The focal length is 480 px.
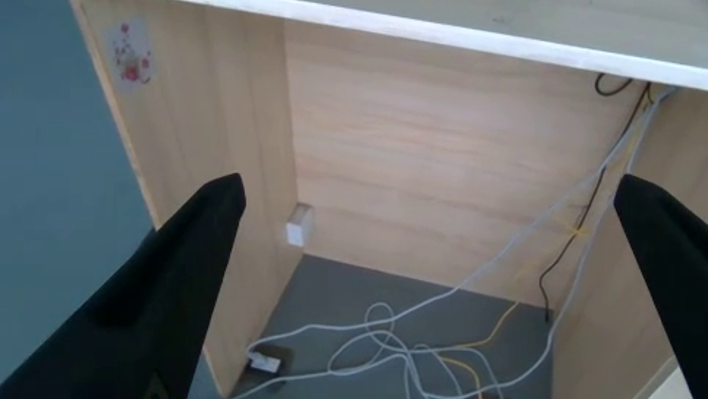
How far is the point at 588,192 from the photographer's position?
0.972 m

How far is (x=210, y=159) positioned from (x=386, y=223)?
537 mm

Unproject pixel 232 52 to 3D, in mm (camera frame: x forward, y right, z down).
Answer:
(788, -190, -233)

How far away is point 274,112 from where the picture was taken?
994 mm

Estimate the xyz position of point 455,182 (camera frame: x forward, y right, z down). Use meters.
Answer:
(1.074, 0.231, -0.038)

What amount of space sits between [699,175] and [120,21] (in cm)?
76.5

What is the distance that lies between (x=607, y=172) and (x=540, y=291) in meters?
0.405

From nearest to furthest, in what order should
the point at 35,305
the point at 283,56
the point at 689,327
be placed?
the point at 689,327, the point at 283,56, the point at 35,305

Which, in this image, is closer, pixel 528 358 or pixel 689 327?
pixel 689 327

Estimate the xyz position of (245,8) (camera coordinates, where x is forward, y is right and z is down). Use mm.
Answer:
(424, -91, -163)

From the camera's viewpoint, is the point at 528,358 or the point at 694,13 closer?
the point at 694,13

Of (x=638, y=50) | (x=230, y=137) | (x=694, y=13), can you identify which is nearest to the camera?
(x=638, y=50)

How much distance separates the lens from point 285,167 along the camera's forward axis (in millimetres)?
1118

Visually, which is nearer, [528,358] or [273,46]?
[273,46]

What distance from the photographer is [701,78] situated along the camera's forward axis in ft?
1.114

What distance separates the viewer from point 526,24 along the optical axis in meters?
0.384

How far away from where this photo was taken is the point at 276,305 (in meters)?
1.290

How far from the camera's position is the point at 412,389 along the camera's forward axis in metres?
1.125

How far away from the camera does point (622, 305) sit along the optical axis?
0.806m

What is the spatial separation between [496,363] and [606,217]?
17.50 inches

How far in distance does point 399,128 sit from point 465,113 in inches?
5.72

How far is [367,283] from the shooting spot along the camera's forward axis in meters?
1.316

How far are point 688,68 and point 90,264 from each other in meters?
1.465
